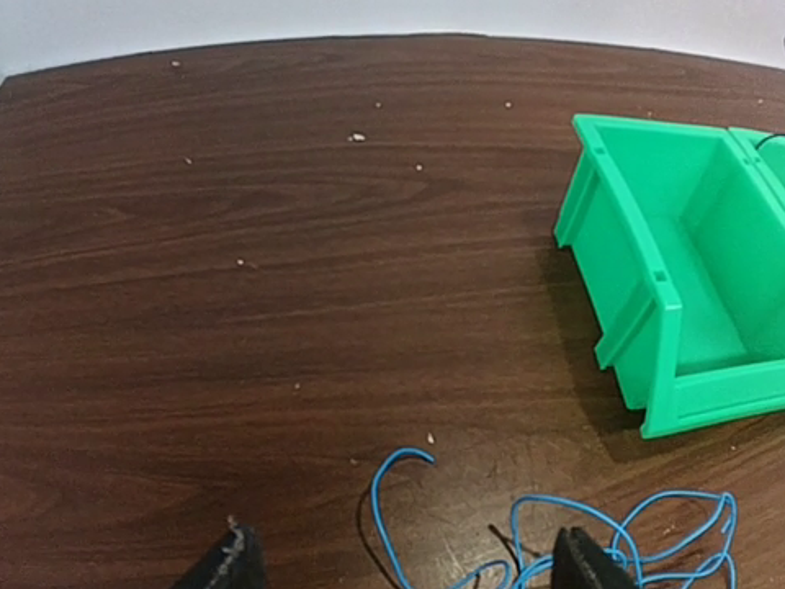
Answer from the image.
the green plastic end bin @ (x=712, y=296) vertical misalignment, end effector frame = 63 mm down
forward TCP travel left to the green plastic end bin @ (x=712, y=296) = 229 mm
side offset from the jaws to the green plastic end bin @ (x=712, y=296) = 203 mm right
